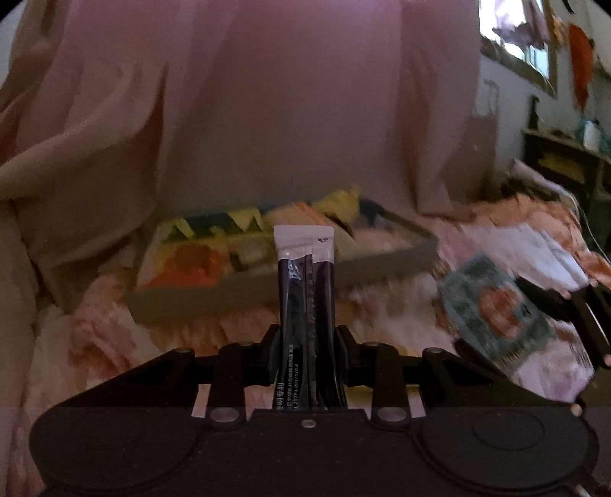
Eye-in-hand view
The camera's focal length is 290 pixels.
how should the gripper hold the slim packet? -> Gently, without crushing or tearing it.
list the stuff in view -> A black gripper, a slim packet, an open box of colourful items, a floral bed cover, a small patterned cloth piece, a curtain and a window.
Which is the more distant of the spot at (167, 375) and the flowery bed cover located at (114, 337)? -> the flowery bed cover located at (114, 337)
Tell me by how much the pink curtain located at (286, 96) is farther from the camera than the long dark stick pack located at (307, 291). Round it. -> 30 centimetres
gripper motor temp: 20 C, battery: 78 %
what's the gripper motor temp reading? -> The gripper motor temp is 20 C.
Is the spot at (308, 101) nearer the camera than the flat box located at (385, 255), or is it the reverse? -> the flat box located at (385, 255)
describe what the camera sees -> A black gripper holds a slim dark packet upright in front of a bed with a floral cover, where an open grey box of colourful items sits before a pinkish curtain.
